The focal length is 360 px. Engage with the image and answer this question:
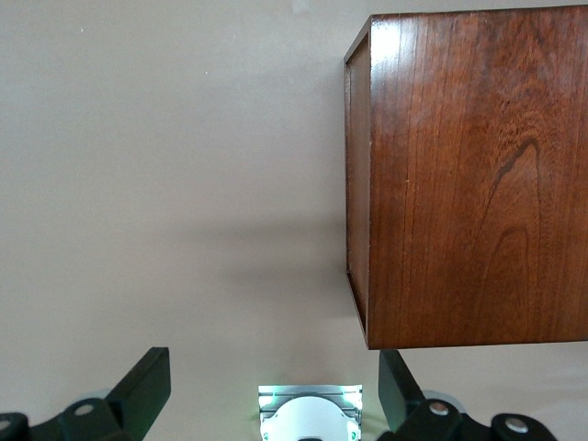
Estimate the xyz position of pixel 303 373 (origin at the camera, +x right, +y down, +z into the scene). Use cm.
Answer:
(1.3, 27.7, 66.1)

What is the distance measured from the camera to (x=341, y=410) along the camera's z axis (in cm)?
65.2

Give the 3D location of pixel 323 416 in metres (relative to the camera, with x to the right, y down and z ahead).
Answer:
(0.047, 0.336, 0.619)

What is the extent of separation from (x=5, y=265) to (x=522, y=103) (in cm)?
78.6

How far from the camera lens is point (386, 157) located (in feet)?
1.14

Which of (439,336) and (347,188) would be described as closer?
(439,336)

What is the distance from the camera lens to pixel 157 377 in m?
0.14

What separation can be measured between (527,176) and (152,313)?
1.956 feet

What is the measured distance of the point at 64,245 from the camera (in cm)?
59.6

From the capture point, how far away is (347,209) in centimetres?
56.2

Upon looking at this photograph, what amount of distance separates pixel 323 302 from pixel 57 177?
0.48 meters

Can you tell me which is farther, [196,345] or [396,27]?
[196,345]

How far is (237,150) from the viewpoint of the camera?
21.80 inches

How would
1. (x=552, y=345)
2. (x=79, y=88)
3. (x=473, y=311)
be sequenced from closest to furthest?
(x=473, y=311) < (x=79, y=88) < (x=552, y=345)

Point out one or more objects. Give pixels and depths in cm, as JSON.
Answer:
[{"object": "box", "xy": [469, 175], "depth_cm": 35.2}]

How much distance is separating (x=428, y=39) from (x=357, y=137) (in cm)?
13.1

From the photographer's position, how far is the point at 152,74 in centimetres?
52.4

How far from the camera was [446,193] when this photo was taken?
0.36 meters
